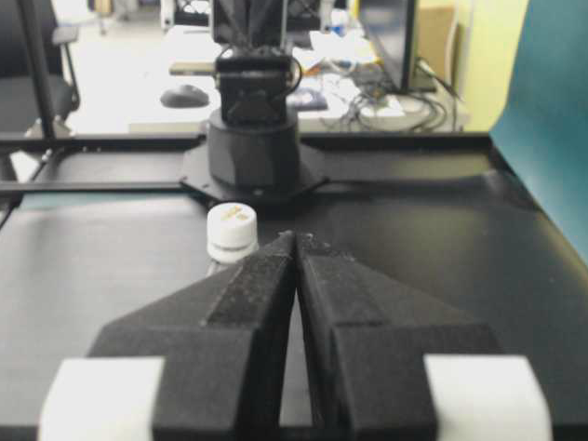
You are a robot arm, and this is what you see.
Which one's further back, the cap at pixel 232,231 or point 561,333? Answer in a sentence.
Answer: That's point 561,333.
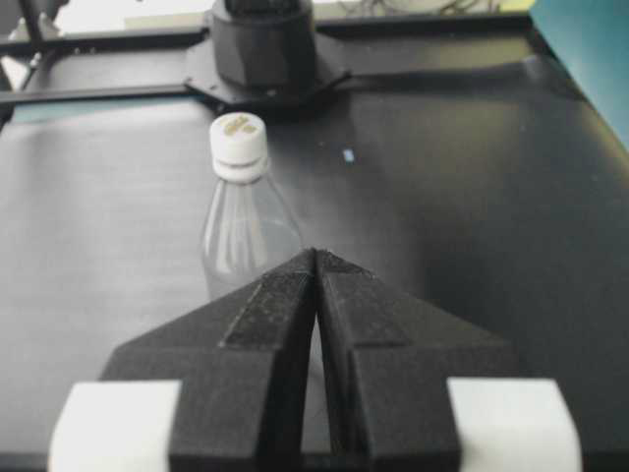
Which one's further back, point 224,399 or point 541,142? Answer in a sentence.
Answer: That's point 541,142.
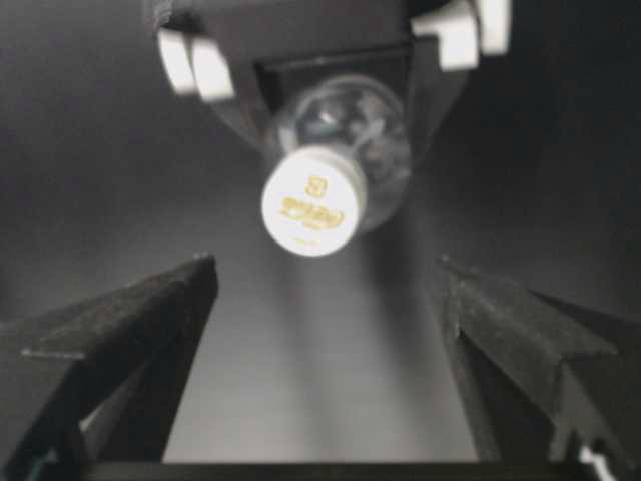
Which one's further back, the bottle cap at pixel 312,200 or point 161,320? Answer in a sentence.
Answer: That's the bottle cap at pixel 312,200.
